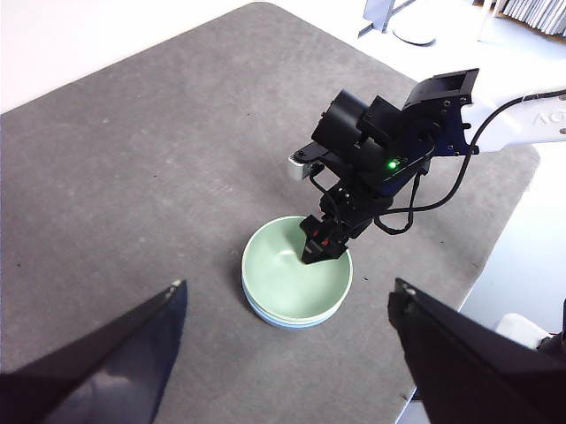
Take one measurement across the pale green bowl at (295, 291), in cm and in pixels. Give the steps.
True size ~ 14.3 cm
Edges: (249, 239), (339, 305)
Apparent size = sqrt((339 - 249)**2 + (305 - 239)**2) = 112 px
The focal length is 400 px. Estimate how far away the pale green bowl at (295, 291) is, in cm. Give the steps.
Distance = focal length * true size / apparent size = 400 * 14.3 / 112 = 51.1 cm
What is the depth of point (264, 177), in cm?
69.8
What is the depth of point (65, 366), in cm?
8.0
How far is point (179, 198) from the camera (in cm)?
64.3
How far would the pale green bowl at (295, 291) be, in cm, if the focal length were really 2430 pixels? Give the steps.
Distance = focal length * true size / apparent size = 2430 * 14.3 / 112 = 310.3 cm
